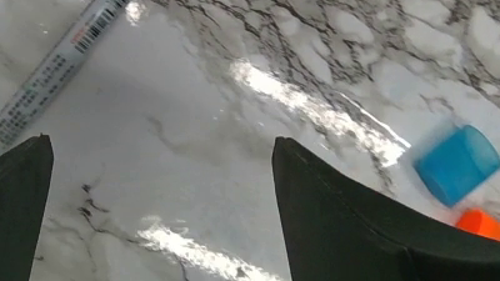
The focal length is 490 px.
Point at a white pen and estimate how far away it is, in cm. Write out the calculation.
Position in the image: (68, 56)
Edge pixels: (30, 75), (54, 96)
Size in the image = sqrt((54 - 30)**2 + (96 - 75)**2) = 32 px
Actual size ~ 1.2 cm
Distance = focal length * actual size / size in the image = 490 * 1.2 / 32 = 18.4 cm
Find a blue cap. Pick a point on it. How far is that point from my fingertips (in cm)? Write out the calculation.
Where the fingertips would meet: at (162, 150), depth ~ 14.9 cm
Blue cap: at (459, 164), depth ~ 21.7 cm
Forward = object depth - fingertip depth = 21.7 - 14.9 = 6.8 cm
Right of the fingertips ~ 12.9 cm
Down from the fingertips ~ 1.5 cm
Distance = sqrt(forward**2 + right**2 + down**2) = sqrt(6.8**2 + 12.9**2 + 1.5**2) = 14.7 cm
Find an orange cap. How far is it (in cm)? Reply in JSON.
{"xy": [475, 220], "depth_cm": 22.7}
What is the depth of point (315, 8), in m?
0.21
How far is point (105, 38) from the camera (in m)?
0.20
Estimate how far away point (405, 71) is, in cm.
22.1
